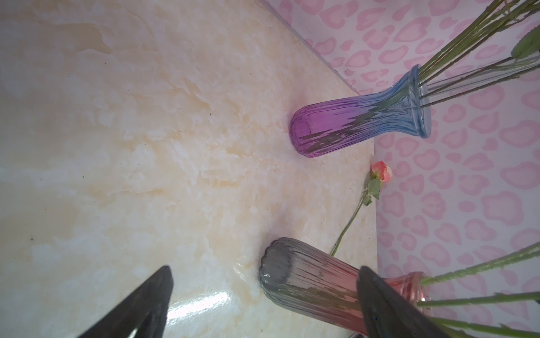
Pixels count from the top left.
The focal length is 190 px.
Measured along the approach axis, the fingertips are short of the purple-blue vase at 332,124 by 29 centimeters.
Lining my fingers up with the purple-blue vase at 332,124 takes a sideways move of 14 centimeters to the right.
